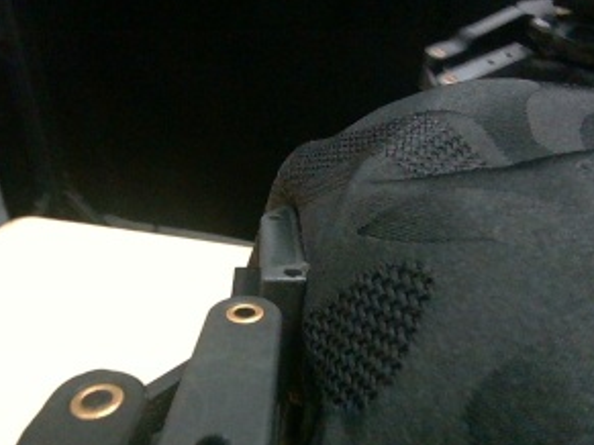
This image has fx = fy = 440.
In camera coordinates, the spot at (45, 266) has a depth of 50.6 centimeters.
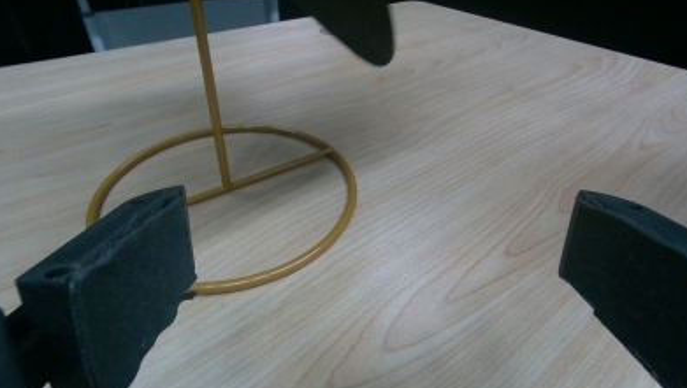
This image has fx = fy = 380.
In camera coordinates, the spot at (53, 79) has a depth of 37.8 centimeters.
